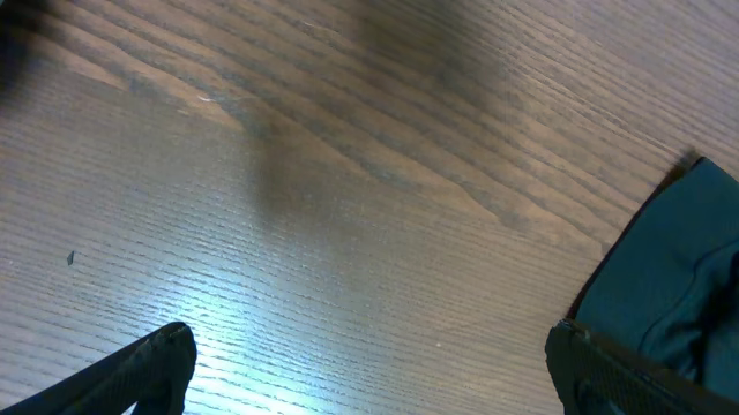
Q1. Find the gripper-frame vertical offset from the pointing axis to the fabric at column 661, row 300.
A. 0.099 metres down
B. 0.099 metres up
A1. A.

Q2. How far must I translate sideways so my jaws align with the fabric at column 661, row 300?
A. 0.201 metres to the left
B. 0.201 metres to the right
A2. B.

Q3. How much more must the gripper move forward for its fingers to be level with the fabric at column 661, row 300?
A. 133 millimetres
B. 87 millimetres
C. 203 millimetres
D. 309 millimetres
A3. A.

